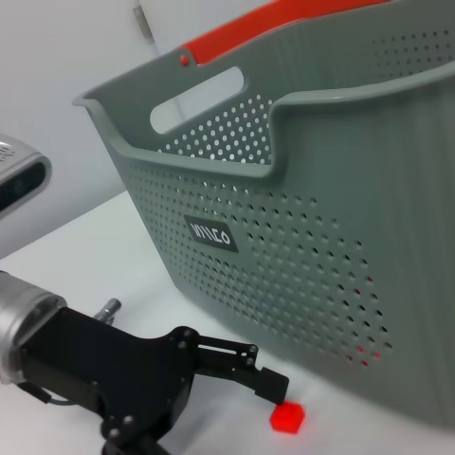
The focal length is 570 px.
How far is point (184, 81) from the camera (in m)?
0.524
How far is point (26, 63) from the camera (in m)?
0.785
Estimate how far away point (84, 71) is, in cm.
82.3
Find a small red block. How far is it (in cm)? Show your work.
Location: (286, 419)
Opposite edges: (280, 431), (293, 403)
Apparent size = sqrt((293 - 280)^2 + (431 - 403)^2) = 31 px
True size: about 1.9 cm
Distance from the camera = focal length * true size / apparent size = 570 * 1.9 / 31 = 34.9 cm
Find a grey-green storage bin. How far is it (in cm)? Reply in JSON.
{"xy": [350, 239], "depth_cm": 26.6}
